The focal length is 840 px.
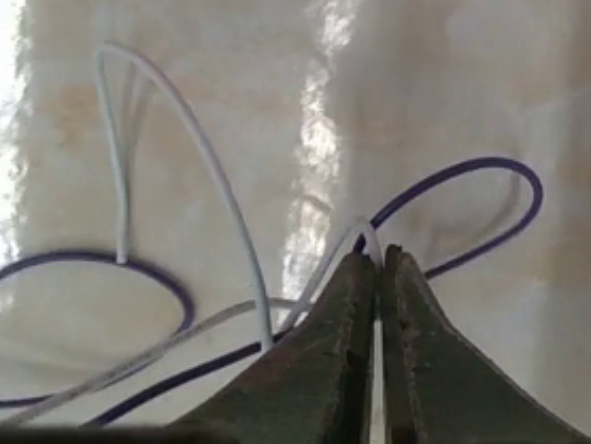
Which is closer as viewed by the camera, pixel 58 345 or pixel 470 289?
pixel 470 289

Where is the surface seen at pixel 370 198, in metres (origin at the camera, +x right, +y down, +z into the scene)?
(0.016, -0.005, 0.176)

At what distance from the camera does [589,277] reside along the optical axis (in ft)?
0.56

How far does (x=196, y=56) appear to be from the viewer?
0.17 metres

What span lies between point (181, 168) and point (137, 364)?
48mm

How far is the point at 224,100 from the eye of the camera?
175 millimetres

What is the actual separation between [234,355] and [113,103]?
0.06m

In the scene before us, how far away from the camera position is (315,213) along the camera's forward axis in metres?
0.18

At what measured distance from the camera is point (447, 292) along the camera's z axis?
0.18 m

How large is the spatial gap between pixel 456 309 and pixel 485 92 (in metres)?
0.05

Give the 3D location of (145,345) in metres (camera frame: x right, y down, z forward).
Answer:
(-0.033, 0.027, 0.196)

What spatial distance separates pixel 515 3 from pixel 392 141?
37mm

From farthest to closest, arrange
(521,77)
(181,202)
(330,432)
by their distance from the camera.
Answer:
(181,202) > (521,77) > (330,432)

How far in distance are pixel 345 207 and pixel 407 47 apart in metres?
0.04

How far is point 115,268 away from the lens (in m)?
0.19

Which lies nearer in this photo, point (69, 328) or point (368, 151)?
point (368, 151)

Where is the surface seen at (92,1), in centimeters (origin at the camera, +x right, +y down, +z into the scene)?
(-4.1, -4.6, 17.4)

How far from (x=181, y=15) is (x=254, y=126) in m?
0.03

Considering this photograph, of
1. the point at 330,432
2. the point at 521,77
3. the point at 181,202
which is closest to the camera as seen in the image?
the point at 330,432

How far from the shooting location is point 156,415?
7.94 inches

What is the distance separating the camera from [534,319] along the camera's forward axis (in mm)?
177

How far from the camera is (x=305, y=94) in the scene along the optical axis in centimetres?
17.2
